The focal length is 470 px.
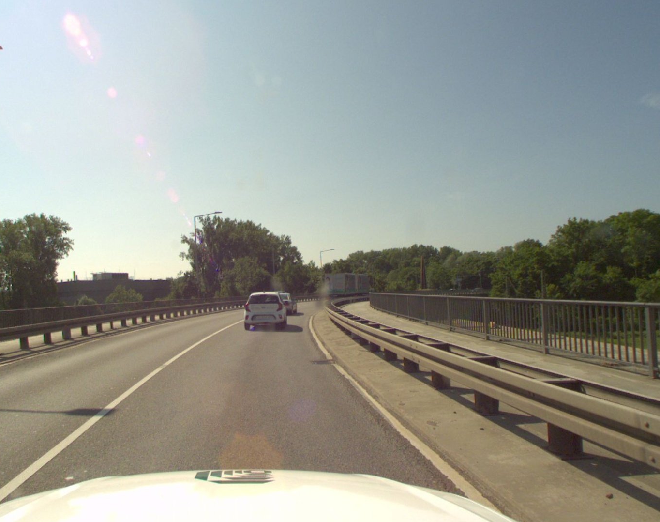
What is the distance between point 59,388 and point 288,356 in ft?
17.3

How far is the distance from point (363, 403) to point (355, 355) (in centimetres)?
409

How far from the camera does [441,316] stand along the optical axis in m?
15.1

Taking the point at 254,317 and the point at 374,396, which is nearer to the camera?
the point at 374,396

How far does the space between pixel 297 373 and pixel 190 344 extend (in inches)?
218

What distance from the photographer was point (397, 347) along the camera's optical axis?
305 inches

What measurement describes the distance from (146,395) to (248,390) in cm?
155

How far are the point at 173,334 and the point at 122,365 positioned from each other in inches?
285

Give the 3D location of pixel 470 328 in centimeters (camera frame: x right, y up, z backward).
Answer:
(340, -174, -1293)

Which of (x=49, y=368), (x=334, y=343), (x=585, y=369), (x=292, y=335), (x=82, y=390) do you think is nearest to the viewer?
(x=82, y=390)

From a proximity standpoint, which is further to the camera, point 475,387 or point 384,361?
point 384,361

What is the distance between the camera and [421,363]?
6.68 m

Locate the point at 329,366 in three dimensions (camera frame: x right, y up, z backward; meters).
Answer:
(-0.06, -2.06, -9.40)

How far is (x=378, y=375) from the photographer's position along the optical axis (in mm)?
8033

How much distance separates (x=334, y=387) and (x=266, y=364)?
8.16 feet

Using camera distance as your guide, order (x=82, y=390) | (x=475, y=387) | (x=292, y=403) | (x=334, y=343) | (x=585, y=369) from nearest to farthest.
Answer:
(x=475, y=387), (x=292, y=403), (x=82, y=390), (x=585, y=369), (x=334, y=343)

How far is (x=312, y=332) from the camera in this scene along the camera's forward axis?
655 inches

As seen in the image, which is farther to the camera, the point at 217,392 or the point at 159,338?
the point at 159,338

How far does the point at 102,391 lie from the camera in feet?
22.2

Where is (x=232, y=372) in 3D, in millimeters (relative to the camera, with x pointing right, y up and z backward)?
(-1829, -2065, -8518)

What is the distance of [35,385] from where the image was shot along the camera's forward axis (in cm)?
694

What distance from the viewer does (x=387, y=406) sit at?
6122 millimetres

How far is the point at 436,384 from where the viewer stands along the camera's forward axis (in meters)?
6.89
